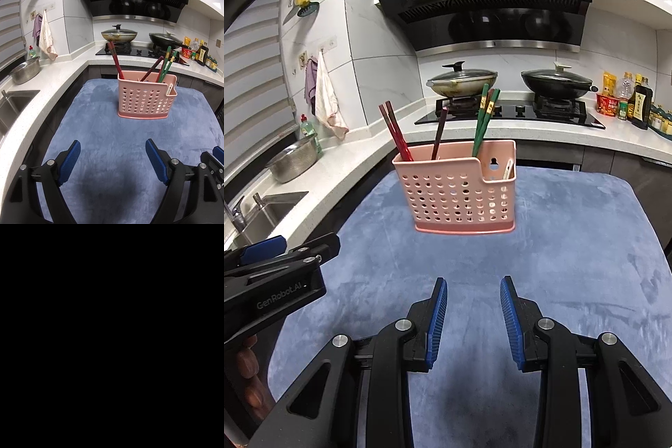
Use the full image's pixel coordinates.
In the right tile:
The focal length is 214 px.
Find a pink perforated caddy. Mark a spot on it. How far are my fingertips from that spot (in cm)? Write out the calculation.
Where the fingertips would meet: pixel (475, 290), depth: about 12.9 cm
Pink perforated caddy: pixel (462, 196), depth: about 32.1 cm
Ahead = object depth - fingertip depth = 32.1 - 12.9 = 19.2 cm
Right of the fingertips: about -1.8 cm
Down from the fingertips: about -8.9 cm
Total distance = sqrt(ahead^2 + right^2 + down^2) = sqrt(19.2^2 + (-1.8)^2 + (-8.9)^2) = 21.2 cm
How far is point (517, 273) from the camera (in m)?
0.308
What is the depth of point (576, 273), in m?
0.292
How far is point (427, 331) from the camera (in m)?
0.078
